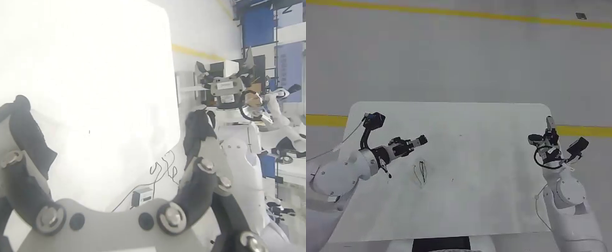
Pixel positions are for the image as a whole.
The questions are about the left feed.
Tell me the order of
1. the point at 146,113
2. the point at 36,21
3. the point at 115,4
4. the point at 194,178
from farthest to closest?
the point at 146,113 > the point at 115,4 > the point at 36,21 > the point at 194,178

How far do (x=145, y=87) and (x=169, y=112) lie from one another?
0.665 feet

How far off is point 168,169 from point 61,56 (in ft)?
6.857

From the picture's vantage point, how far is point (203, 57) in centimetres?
317.8

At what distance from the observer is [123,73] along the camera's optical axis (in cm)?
46.3

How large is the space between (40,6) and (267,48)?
6.430 meters

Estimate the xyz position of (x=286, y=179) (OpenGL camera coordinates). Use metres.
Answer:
(3.243, -1.258, -5.202)

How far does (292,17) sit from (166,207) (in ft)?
21.845

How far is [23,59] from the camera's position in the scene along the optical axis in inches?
9.09

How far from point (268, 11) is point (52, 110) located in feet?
20.865

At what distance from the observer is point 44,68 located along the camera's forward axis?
10.32 inches

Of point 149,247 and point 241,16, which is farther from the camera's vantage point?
point 241,16

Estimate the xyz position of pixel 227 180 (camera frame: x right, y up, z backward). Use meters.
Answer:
(0.035, -0.026, -0.097)

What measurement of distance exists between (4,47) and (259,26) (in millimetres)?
6420

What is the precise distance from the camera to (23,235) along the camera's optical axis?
0.260 metres

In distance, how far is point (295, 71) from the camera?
5.347m

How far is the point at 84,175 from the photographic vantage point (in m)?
0.367

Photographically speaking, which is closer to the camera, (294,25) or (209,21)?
(209,21)

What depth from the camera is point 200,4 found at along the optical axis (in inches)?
116.54

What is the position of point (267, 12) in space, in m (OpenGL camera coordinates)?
(2.983, 3.119, -4.846)

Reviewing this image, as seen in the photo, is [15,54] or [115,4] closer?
[15,54]

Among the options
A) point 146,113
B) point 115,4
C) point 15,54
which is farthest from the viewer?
point 146,113

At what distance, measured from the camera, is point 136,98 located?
526 mm
